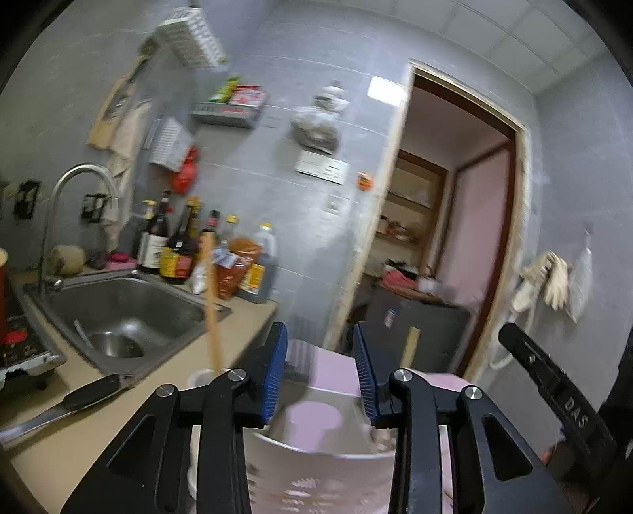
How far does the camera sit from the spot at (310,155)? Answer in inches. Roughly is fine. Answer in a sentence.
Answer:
From the lens, the spot at (310,155) is about 32 in away.
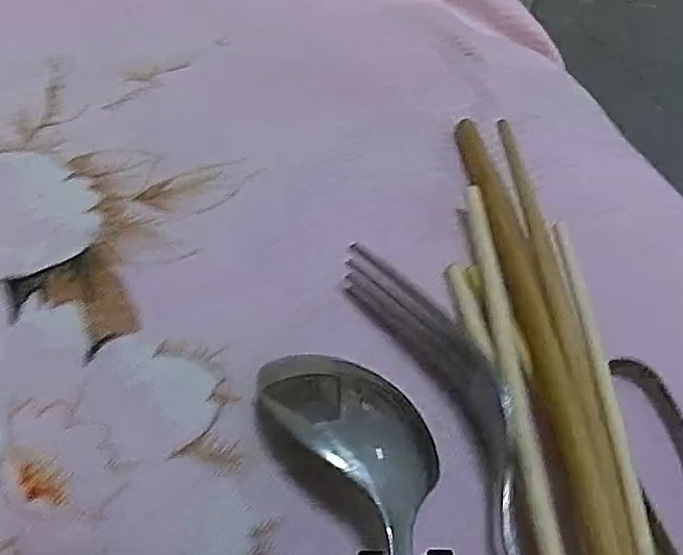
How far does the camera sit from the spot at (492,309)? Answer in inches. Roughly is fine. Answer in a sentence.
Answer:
From the lens, the spot at (492,309) is about 7 in away.
